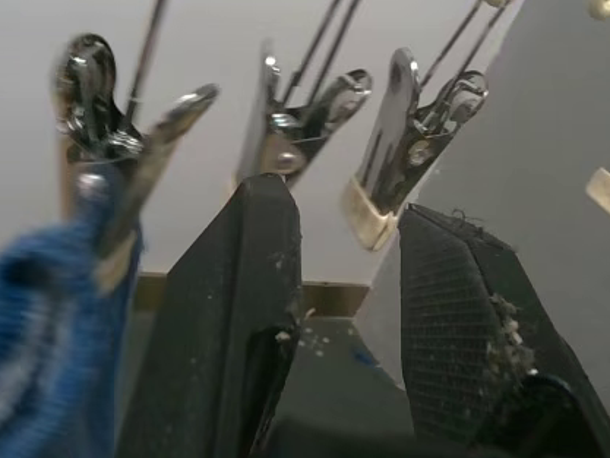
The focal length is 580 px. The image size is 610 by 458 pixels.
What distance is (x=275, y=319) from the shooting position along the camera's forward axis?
69mm

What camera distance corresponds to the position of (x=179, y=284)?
7.3 centimetres

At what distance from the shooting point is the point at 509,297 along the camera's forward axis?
74 millimetres

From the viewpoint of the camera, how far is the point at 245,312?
6.8 cm

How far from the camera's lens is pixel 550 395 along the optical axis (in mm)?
65

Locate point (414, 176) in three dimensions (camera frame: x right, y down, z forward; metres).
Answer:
(0.044, -0.021, 0.231)

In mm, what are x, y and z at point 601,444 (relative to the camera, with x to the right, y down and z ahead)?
(31, 23, 63)

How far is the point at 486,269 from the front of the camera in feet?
0.255

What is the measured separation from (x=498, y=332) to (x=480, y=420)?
0.010 meters

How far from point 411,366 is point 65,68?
0.108 m

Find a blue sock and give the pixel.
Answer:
[38,385]

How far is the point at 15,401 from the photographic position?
0.112 meters

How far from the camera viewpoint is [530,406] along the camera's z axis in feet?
0.216
